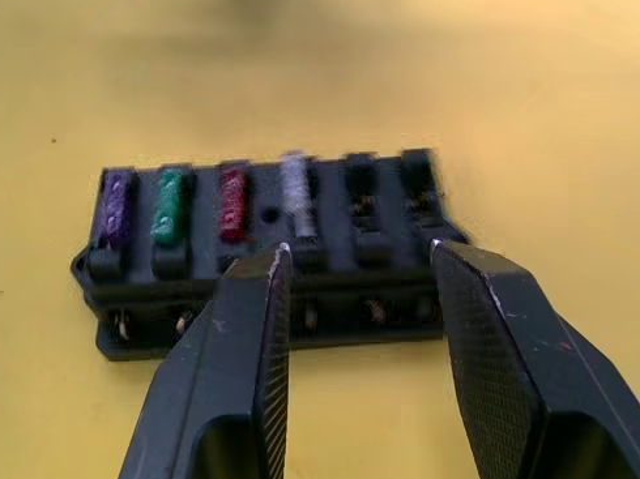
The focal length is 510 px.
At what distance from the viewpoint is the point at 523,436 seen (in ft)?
0.206

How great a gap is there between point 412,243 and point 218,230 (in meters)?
0.051

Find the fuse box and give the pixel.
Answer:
(269, 239)

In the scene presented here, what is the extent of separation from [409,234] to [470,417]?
6.1 centimetres

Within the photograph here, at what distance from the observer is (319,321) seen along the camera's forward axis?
144mm

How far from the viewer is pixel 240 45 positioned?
0.654 ft

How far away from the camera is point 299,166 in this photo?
142 mm

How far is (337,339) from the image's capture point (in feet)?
0.474

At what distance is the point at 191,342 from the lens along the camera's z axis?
0.224 ft

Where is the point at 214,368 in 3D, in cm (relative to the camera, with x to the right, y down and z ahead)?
(-1.3, 1.6, 6.4)

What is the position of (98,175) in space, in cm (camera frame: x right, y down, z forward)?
(-7.4, -2.1, 16.9)

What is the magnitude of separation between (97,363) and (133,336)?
0.018 meters

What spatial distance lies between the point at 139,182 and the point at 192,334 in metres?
0.087

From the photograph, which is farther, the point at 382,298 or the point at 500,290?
the point at 382,298

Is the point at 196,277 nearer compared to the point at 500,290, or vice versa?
the point at 500,290

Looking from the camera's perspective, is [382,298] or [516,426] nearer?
[516,426]

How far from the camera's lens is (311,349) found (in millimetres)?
151

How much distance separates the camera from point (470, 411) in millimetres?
82
